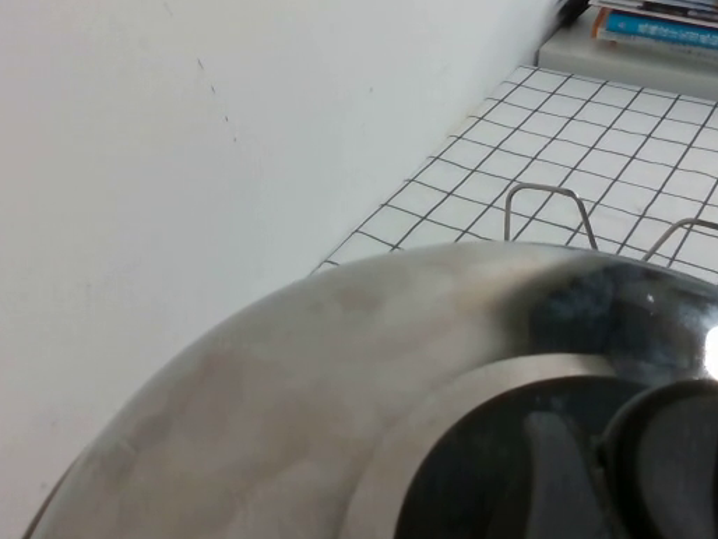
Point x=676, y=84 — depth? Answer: About 108.0 centimeters.
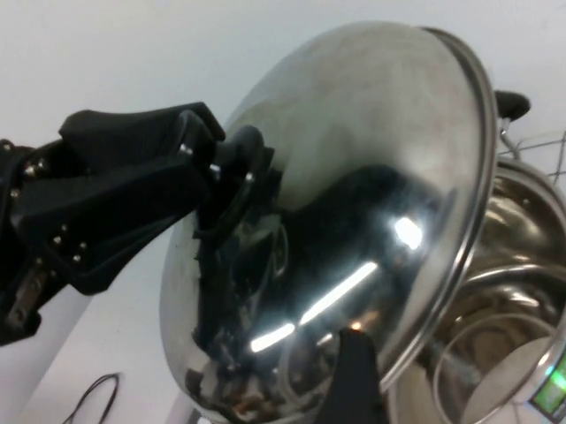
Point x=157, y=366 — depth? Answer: About 81.0 centimeters.
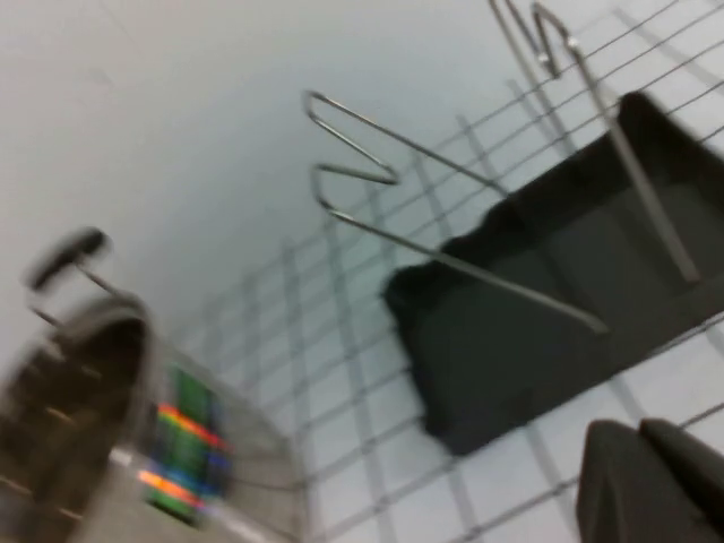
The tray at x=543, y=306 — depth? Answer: About 39.8 centimeters.
